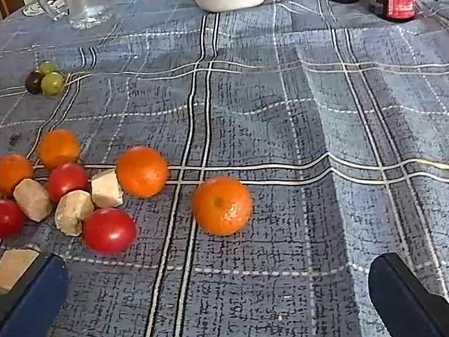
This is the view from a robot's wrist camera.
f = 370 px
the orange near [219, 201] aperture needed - 3.6 centimetres
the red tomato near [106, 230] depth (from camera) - 21.2 centimetres
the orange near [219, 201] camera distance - 21.2 centimetres
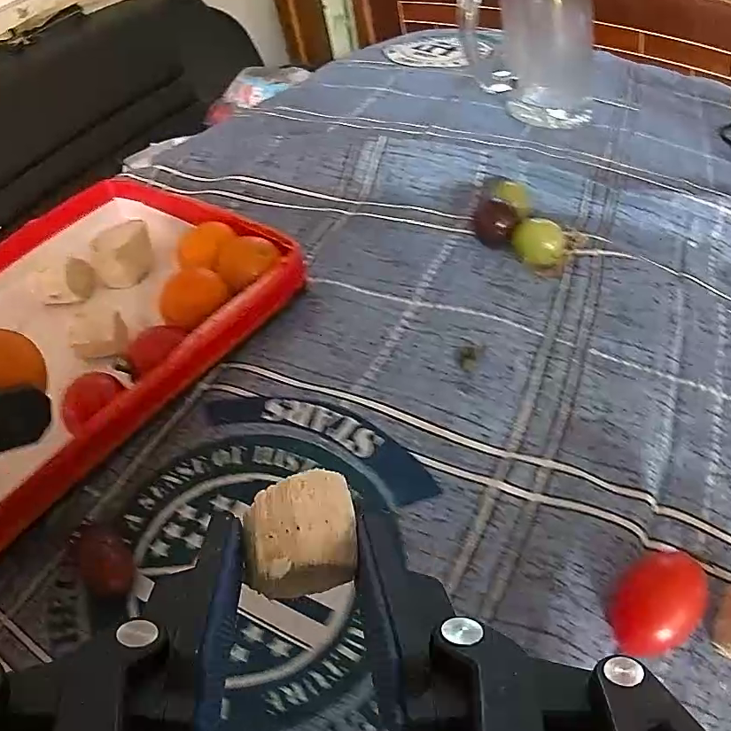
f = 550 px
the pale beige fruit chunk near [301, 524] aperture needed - 2.4 centimetres
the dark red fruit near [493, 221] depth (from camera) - 27.2 centimetres
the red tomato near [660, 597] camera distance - 12.6 centimetres
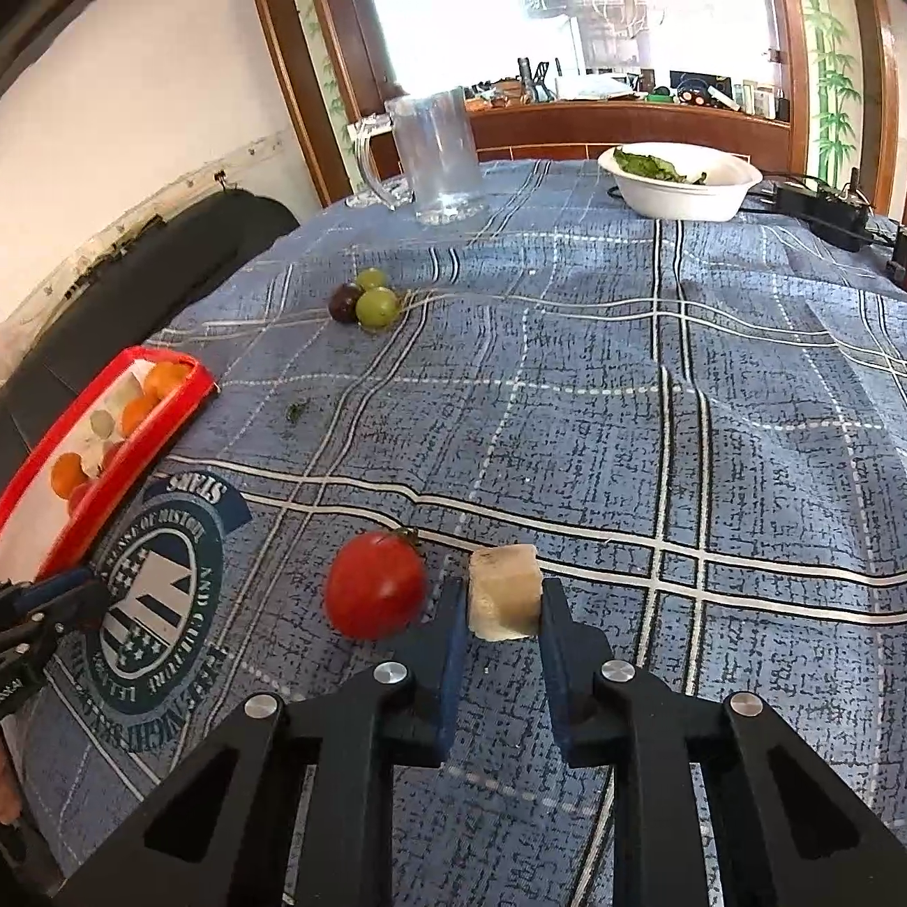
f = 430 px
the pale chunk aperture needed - 2.0 centimetres
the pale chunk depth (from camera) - 11.6 centimetres
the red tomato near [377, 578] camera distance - 11.7 centimetres
